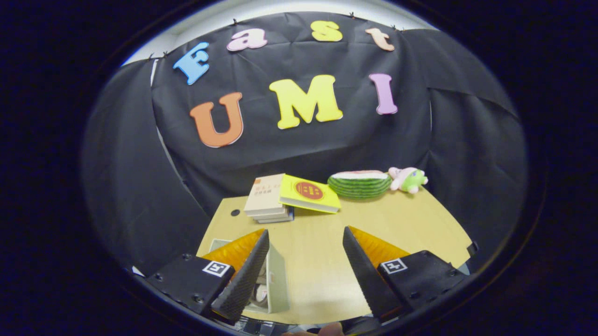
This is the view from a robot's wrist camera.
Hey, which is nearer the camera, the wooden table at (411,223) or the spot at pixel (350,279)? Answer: the spot at pixel (350,279)
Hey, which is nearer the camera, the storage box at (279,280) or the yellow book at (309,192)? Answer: the storage box
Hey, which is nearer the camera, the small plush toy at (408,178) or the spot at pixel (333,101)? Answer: the small plush toy at (408,178)
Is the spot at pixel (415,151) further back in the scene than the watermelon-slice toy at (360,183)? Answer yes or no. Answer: yes
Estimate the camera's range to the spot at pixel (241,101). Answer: Close to 66.1 cm.
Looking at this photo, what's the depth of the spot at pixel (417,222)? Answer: Roughly 45.4 cm.
